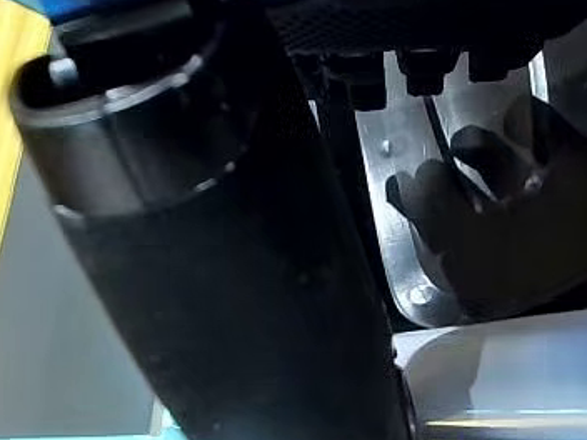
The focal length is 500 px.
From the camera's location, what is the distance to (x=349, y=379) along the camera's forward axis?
71 millimetres

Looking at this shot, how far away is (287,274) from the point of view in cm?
6.4

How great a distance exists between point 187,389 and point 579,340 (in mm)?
61

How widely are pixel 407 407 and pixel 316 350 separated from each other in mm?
26

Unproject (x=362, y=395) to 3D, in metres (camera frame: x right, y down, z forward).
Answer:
(0.010, 0.026, 0.073)

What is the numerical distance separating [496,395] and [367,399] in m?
0.03

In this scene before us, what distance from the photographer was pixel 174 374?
68 millimetres

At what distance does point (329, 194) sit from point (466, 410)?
0.168 feet

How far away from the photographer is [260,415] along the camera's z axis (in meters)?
0.07

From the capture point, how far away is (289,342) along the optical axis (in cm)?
6.7

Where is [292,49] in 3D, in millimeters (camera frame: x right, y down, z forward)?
(0, -23, 69)

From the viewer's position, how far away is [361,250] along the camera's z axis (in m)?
0.07

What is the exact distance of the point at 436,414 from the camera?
9.2 centimetres

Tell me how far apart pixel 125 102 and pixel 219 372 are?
0.116ft

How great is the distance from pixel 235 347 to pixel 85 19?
40mm

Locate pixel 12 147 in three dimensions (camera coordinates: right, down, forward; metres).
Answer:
(-0.159, -0.041, 0.326)

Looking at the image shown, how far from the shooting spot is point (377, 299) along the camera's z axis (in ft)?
0.25

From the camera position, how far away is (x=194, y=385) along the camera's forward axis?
6.9 centimetres
